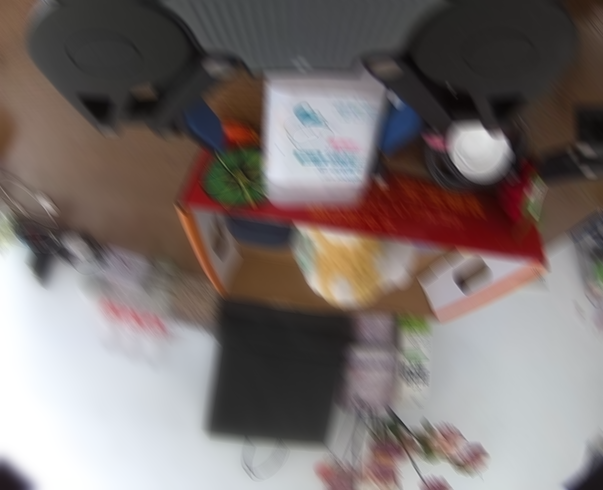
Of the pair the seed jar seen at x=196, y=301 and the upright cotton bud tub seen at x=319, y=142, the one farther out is the seed jar.
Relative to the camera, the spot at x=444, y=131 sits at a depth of 81 millimetres.
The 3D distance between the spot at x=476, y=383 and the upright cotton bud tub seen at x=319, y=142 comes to 918 millimetres.
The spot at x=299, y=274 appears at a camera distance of 407 millimetres.
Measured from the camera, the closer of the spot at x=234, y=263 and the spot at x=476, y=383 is the spot at x=234, y=263.
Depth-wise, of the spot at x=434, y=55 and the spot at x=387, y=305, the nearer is the spot at x=434, y=55.
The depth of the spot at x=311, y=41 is 44 millimetres.
